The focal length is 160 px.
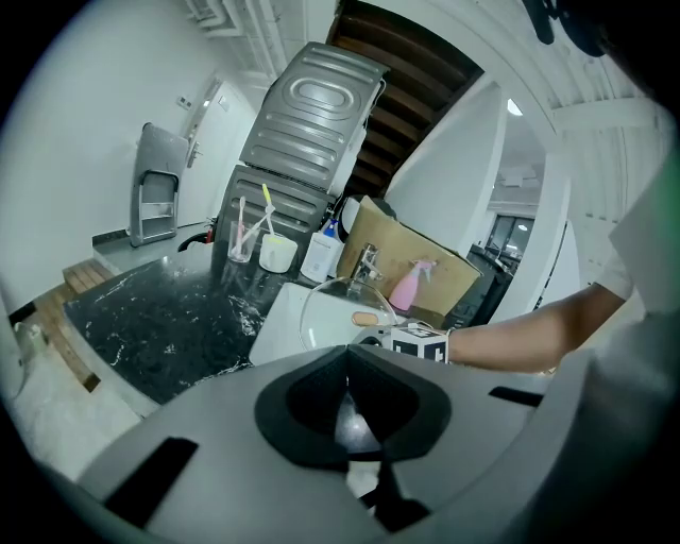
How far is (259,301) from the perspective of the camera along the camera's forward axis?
0.294 meters

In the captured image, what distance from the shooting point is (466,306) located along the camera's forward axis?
1129 millimetres

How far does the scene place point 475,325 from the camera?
4.093 feet

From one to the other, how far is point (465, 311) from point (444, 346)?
52.59 inches

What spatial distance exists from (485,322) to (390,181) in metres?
2.156

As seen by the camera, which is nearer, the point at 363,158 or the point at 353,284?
the point at 353,284

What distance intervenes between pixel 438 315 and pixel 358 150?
3.303ft

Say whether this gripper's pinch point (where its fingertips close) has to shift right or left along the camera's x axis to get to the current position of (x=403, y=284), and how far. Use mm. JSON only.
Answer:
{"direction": "right", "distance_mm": 217}

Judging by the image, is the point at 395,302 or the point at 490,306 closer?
the point at 395,302

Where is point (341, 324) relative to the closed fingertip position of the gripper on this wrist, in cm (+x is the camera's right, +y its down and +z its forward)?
(-1.1, 10.0, 30.1)

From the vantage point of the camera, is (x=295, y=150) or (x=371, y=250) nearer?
(x=371, y=250)

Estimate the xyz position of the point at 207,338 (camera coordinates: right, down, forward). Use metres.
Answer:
(-0.179, 0.095, 0.165)

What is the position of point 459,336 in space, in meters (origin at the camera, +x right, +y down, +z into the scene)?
(0.208, 0.124, 0.235)

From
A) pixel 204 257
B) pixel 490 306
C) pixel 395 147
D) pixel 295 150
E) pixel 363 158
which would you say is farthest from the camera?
pixel 363 158

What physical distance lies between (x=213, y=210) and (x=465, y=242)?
11.715 feet

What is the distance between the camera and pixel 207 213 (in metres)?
2.223

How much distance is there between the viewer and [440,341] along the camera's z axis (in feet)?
0.637

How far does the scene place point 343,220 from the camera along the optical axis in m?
1.487

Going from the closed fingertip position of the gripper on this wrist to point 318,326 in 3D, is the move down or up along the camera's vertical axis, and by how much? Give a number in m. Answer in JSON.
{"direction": "down", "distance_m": 0.099}

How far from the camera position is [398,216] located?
175.1 cm

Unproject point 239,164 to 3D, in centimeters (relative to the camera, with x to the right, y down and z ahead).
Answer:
(-50.3, -50.3, 62.4)

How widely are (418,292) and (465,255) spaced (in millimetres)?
553

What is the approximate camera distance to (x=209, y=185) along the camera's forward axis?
1.983m

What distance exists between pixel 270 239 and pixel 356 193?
230.0 cm

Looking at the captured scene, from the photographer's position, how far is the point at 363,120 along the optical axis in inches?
26.41

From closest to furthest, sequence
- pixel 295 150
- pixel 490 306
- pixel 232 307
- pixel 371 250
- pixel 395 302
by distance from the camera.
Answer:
pixel 232 307 < pixel 371 250 < pixel 395 302 < pixel 295 150 < pixel 490 306

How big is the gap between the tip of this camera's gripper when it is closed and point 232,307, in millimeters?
238
